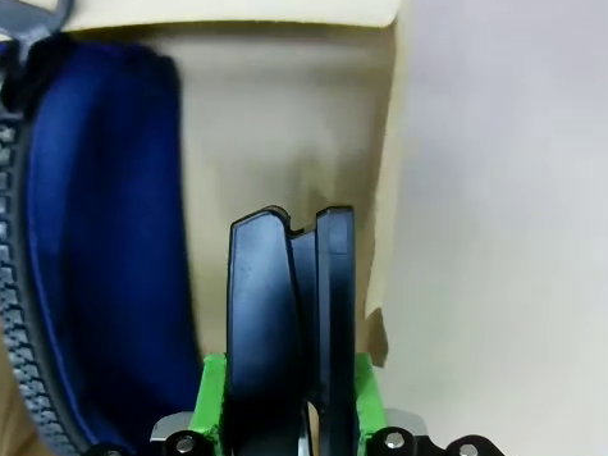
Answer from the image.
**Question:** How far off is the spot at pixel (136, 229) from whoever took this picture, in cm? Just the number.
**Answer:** 19.7

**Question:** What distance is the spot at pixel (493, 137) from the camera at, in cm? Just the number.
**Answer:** 21.4

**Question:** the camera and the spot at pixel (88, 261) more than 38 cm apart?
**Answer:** No.

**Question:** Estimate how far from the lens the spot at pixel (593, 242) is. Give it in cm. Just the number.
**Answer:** 22.7

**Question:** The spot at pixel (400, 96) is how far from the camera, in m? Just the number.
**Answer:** 0.132

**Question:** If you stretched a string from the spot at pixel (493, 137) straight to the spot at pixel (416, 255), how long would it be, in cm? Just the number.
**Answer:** 7.1

